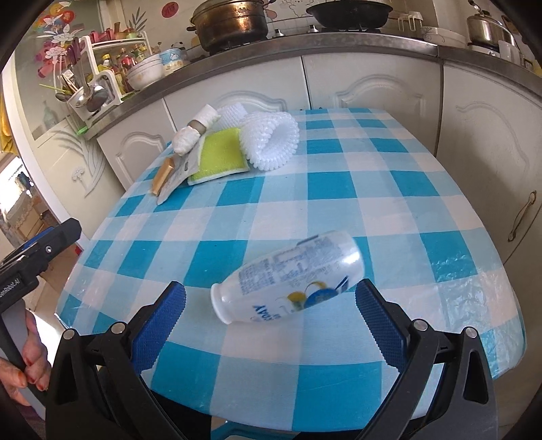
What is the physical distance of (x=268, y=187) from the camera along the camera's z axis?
10.30 inches

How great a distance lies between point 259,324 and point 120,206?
36.0cm

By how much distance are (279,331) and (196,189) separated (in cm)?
23.9

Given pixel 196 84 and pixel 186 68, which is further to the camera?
pixel 196 84

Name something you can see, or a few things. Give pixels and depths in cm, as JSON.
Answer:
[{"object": "toppled bottle", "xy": [288, 276], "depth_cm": 11.6}]

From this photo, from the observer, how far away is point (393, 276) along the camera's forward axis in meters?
0.146

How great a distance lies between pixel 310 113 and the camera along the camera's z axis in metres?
0.462

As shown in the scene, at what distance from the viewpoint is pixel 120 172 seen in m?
0.693

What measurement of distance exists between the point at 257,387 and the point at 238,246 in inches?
5.12

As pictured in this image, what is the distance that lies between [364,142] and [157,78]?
2.118ft

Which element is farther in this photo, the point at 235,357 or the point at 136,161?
the point at 136,161

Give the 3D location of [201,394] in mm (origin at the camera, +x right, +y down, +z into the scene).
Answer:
(-51, 123, 107)

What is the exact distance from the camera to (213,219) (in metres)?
0.239

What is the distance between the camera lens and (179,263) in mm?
200

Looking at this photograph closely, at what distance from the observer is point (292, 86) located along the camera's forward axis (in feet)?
1.484

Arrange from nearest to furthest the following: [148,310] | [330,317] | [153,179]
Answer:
[148,310], [330,317], [153,179]

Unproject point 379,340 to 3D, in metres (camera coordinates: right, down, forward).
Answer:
(0.049, 0.053, 0.076)

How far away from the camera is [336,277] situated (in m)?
0.115
